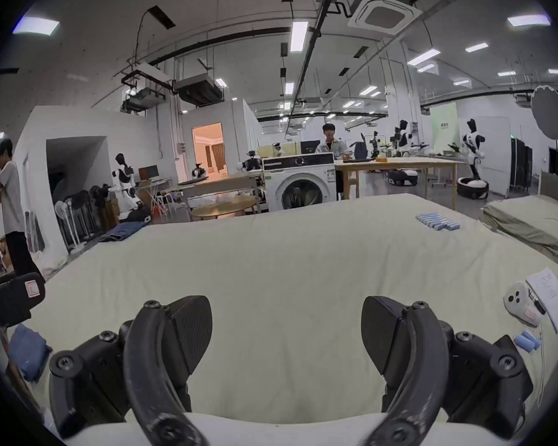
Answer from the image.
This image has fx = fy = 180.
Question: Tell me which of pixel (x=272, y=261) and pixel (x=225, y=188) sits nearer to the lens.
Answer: Pixel (x=272, y=261)

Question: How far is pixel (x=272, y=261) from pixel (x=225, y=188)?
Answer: ~125 cm

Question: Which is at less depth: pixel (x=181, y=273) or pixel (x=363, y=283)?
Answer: Pixel (x=363, y=283)

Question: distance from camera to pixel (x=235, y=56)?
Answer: ~505 cm

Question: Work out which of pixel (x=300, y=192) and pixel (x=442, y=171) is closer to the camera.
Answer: Pixel (x=300, y=192)

